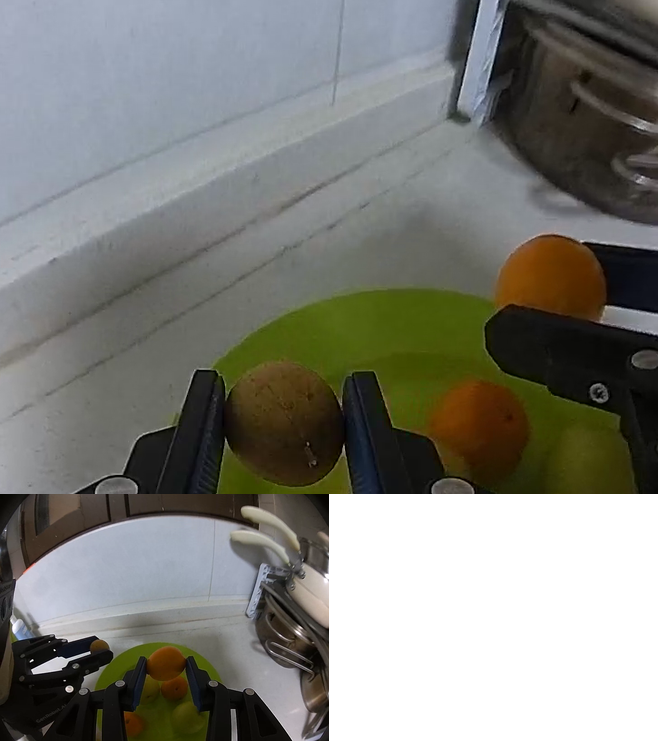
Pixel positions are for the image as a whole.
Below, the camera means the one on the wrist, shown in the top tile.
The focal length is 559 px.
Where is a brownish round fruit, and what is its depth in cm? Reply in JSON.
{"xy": [283, 421], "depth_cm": 9.9}
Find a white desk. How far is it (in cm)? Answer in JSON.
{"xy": [109, 356], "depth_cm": 25.4}
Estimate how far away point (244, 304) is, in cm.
28.4
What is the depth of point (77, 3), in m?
0.20
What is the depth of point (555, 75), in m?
0.33
